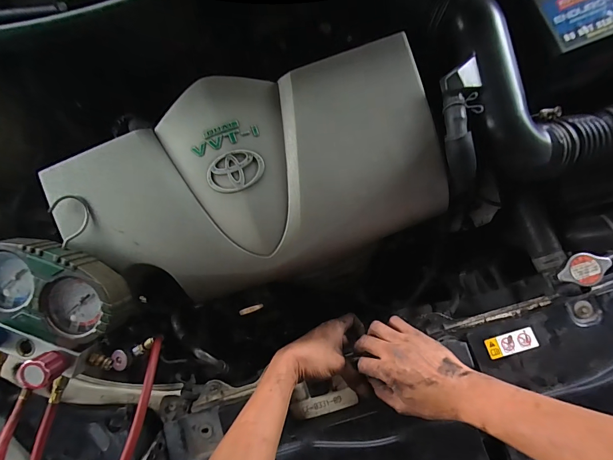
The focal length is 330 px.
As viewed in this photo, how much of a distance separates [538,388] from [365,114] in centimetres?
41.3

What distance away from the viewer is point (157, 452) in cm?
47.2

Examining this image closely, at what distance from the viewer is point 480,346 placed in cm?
44.8

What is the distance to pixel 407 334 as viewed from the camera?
42.3 cm

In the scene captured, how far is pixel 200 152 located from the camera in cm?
39.1

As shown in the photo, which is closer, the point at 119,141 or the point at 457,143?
the point at 457,143

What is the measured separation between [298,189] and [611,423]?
0.35 metres

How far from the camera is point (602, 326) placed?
0.43 meters

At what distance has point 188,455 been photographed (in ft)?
1.57

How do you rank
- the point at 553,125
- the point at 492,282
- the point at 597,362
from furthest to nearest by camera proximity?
the point at 492,282
the point at 597,362
the point at 553,125

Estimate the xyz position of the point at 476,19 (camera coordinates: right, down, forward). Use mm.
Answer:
(192, -238, 373)

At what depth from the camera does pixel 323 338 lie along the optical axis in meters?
0.47

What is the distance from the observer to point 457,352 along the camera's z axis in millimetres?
437

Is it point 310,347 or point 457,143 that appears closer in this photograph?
point 457,143

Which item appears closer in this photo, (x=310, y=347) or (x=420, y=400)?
(x=420, y=400)

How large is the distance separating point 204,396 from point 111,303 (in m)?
0.23

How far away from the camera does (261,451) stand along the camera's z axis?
0.33 m

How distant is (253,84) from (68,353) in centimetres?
38.1

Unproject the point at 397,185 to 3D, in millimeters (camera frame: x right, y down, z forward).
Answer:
(108, -53, 392)

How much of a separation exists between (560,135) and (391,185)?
0.20 metres

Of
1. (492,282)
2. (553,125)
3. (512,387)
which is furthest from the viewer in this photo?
(492,282)

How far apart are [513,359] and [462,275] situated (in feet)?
0.48

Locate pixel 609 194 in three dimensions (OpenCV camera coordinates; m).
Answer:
(0.451, -0.053, 0.491)
